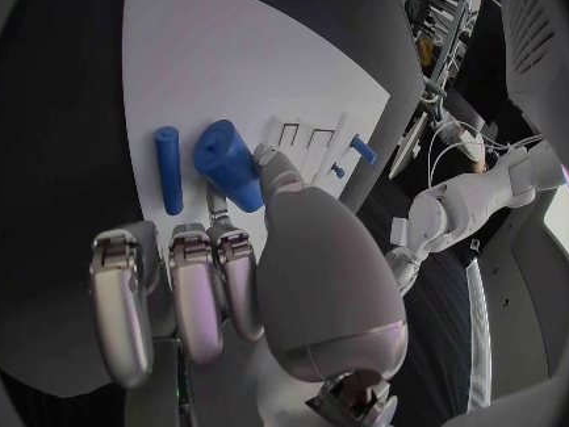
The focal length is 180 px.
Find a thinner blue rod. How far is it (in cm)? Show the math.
Location: (167, 167)
Edge pixels: (165, 126), (171, 214)
Apparent size = √((171 − 165)² + (214 − 126)²) = 88 px
Actual size ≈ 5.0 cm
Distance = focal length × actual size ÷ apparent size = 180 × 5.0 ÷ 88 = 10.2 cm
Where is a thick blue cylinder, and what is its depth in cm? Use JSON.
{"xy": [231, 163], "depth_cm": 10.8}
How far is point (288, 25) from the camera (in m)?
0.10
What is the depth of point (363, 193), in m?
0.63
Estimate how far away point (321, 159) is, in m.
0.24
